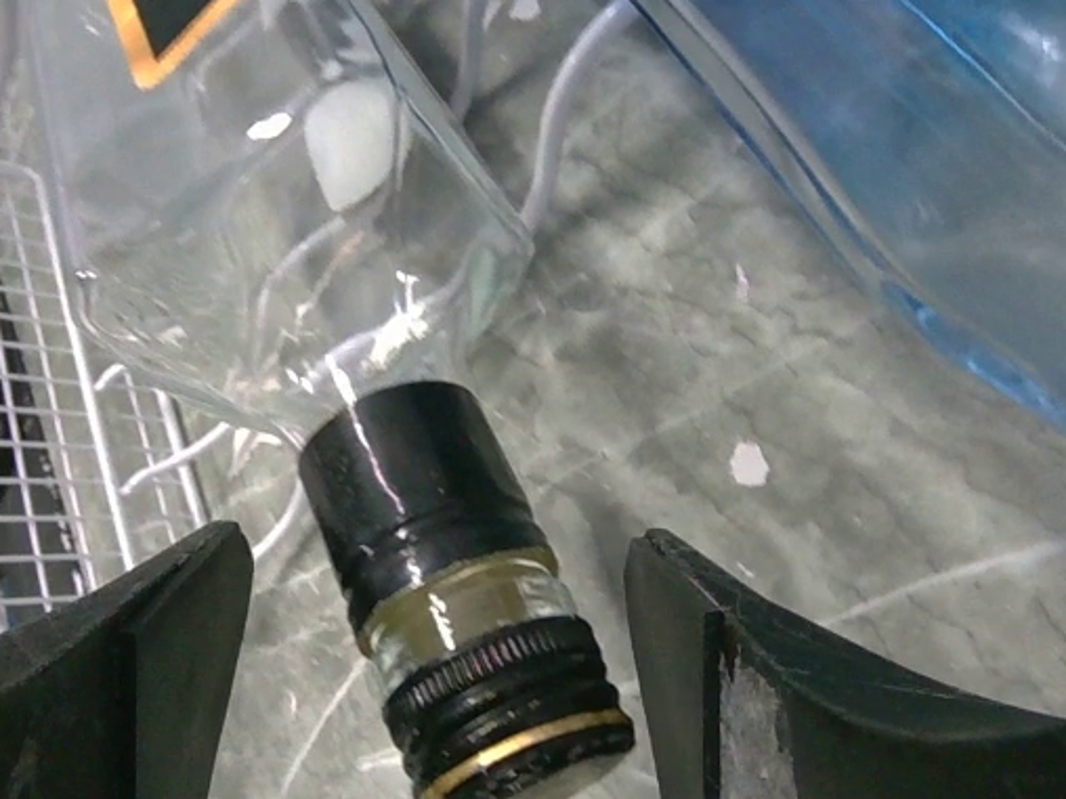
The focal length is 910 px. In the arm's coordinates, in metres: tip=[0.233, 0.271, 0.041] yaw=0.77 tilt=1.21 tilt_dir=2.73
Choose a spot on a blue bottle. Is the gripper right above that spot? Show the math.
Blue bottle: at (1039, 108)
Where the gripper would land: (571, 554)
Offset right in the picture ≈ 0.085 m
Offset up in the picture ≈ 0.056 m
Picture right, in the arm's axes = (cos(yaw), sin(yaw)) = (cos(0.77), sin(0.77)) = (0.718, 0.696)
Picture up, in the arm's axes = (-sin(yaw), cos(yaw)) = (-0.696, 0.718)
Move = offset right × picture right + offset up × picture up = 0.085 × (0.718, 0.696) + 0.056 × (-0.696, 0.718) = (0.022, 0.099) m
New position = tip + move = (0.233, 0.271) + (0.022, 0.099) = (0.255, 0.370) m
Length of the move = √(0.022² + 0.099²) = 0.101 m
Lined up (within 0.02 m)? 0.101 ≥ 0.02, so no
